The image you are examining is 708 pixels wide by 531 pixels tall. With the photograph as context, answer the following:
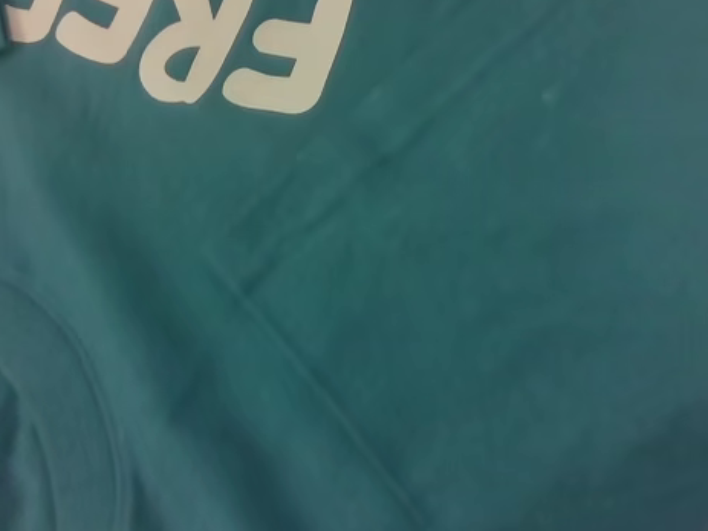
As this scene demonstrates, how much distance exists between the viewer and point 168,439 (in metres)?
0.30

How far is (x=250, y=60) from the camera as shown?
0.32 metres

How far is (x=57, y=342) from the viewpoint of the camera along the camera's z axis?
0.32 meters

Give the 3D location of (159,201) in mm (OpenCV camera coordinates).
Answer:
(-67, -22, 318)

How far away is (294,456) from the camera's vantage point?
28.0 centimetres

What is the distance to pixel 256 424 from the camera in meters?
0.29

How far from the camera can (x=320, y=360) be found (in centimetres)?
28.5

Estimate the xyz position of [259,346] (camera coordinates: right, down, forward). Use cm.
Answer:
(-3.0, 2.6, 29.3)

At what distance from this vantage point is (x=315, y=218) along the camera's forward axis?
29.7 centimetres

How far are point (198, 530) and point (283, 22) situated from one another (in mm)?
171

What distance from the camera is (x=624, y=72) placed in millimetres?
276

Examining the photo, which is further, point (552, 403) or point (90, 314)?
point (90, 314)

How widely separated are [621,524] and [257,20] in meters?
0.20

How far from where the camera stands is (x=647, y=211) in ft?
0.87

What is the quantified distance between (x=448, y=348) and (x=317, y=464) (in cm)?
5.2

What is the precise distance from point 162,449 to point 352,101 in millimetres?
128

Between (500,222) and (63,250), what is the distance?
0.506ft

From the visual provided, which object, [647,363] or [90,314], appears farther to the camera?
[90,314]

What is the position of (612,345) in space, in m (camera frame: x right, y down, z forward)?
(0.071, 0.022, 0.257)

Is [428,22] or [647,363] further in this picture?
[428,22]

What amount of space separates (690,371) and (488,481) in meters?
0.06
